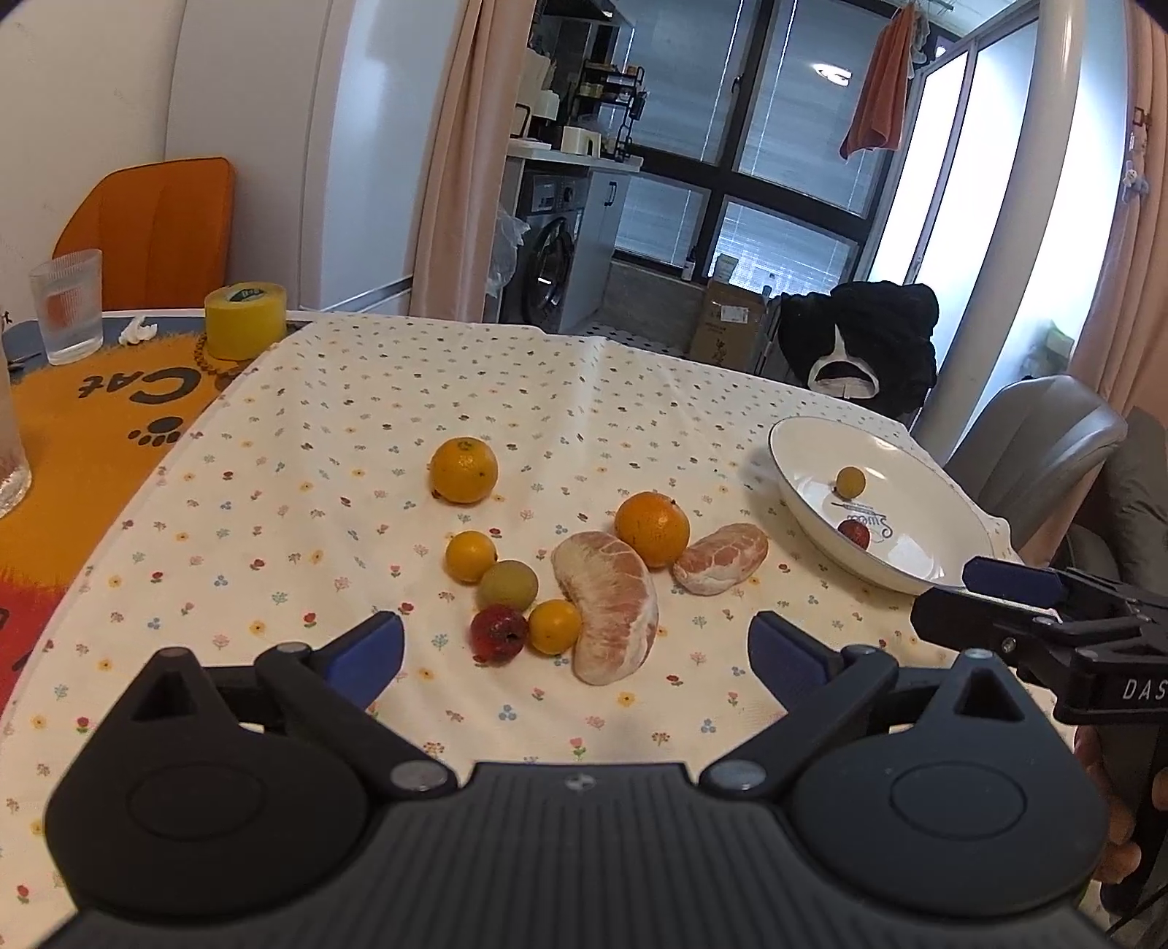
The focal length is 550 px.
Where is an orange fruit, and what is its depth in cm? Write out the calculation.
Position in the image: (650, 522)
Endpoints: (626, 499), (680, 554)
Span in the image = √((680 - 626)² + (554 - 499)²) = 77 px
Actual span ≈ 4.2 cm
Depth = focal length · actual span / span in the image = 550 · 4.2 / 77 = 30.0 cm
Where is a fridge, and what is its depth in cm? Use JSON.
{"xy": [318, 97], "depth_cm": 66.0}
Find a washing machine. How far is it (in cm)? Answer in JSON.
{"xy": [553, 202], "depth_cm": 168.6}
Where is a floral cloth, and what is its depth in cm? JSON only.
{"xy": [290, 518], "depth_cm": 26.1}
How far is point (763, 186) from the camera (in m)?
2.359
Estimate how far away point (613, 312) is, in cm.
286.9
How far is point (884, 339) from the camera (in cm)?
112.2
